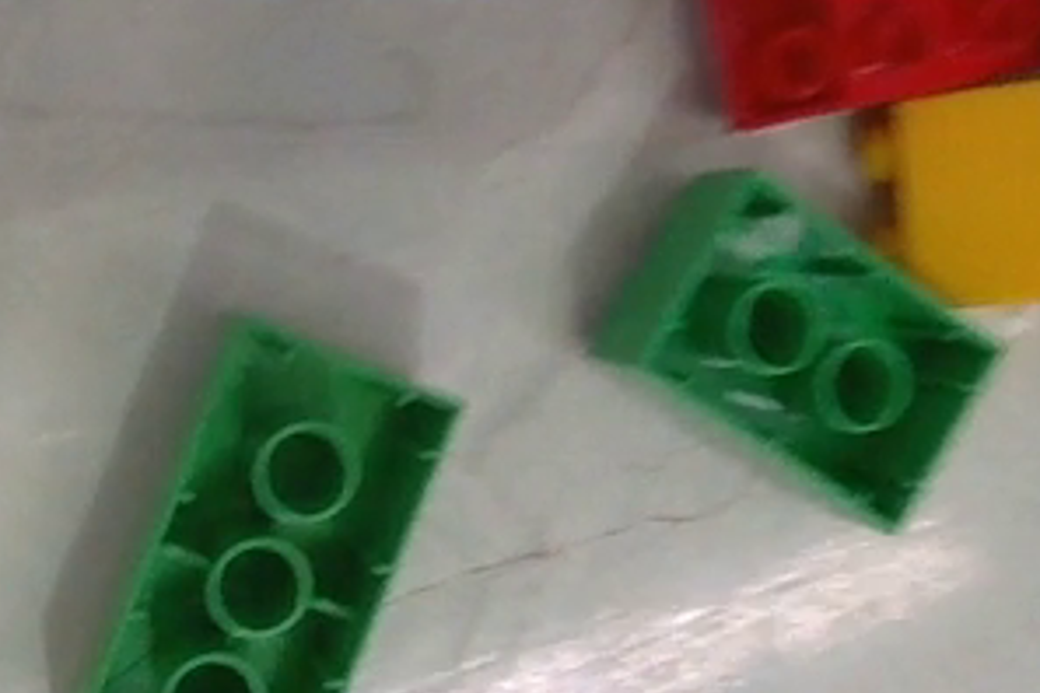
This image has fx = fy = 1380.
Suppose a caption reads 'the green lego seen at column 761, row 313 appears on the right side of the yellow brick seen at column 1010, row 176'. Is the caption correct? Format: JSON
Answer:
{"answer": "no"}
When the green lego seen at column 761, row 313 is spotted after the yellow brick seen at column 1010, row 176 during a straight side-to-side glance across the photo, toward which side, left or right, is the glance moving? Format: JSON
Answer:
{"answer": "left"}
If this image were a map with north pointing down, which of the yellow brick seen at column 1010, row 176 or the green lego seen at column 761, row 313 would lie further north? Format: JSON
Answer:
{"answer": "the green lego"}
